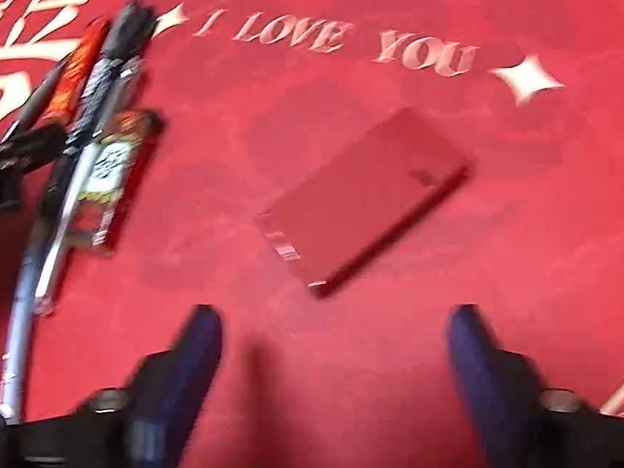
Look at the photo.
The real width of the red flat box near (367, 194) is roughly 0.040 m.
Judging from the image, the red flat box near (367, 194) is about 0.075 m long.
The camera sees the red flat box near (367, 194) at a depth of 0.157 m.
